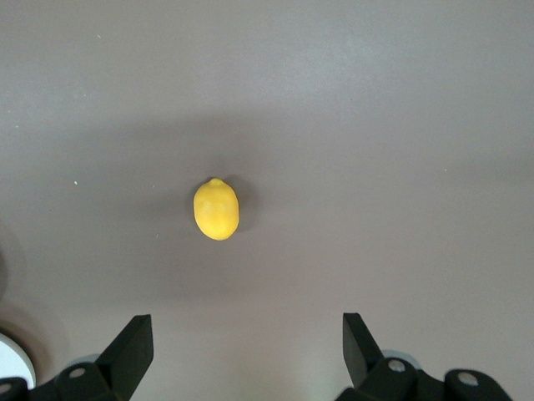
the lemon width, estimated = 0.063 meters
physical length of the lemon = 0.089 meters
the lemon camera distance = 0.448 meters
